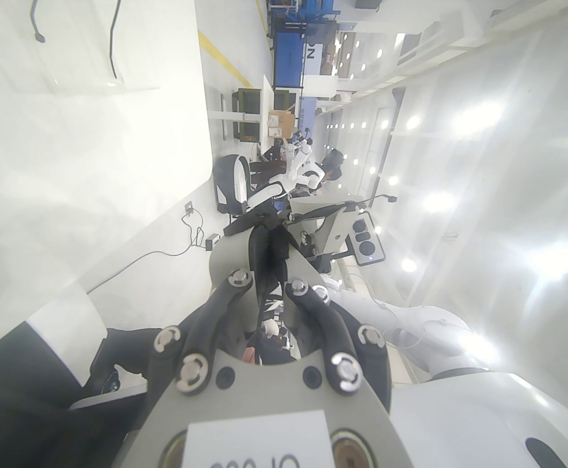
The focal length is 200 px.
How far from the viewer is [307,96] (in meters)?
5.819

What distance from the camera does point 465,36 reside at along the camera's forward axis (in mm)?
3551

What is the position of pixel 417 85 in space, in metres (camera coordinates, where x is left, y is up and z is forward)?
(-3.038, 3.403, 4.797)

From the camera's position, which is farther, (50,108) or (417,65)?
(417,65)

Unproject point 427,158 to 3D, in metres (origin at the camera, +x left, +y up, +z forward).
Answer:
(-3.043, 1.619, 4.484)

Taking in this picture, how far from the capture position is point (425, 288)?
4393 millimetres

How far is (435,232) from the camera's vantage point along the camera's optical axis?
13.885 feet

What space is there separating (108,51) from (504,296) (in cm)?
474.0

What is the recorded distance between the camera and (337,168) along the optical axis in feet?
8.206

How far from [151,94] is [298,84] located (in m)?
5.984

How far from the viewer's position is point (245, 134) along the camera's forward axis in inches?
109.92

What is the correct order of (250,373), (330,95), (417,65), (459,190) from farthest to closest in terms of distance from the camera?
(330,95)
(417,65)
(459,190)
(250,373)

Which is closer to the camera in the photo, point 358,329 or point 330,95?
point 358,329

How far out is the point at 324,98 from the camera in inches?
246.80

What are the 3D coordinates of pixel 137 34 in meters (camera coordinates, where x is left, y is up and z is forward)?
(0.189, 0.256, 0.249)

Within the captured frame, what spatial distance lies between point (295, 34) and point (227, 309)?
247.99 inches

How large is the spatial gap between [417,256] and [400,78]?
4319mm

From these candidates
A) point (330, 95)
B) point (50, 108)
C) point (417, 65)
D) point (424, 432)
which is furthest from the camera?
point (330, 95)

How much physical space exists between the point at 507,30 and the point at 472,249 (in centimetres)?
342.9

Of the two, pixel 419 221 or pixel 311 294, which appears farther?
pixel 419 221

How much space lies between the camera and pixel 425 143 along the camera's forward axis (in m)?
4.539

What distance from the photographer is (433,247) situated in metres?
4.243

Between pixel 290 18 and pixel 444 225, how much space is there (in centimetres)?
527.1
